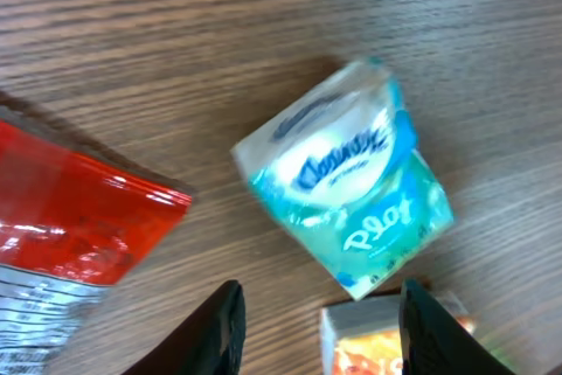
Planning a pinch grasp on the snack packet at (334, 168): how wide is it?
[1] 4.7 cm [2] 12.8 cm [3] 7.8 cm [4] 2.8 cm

[1]

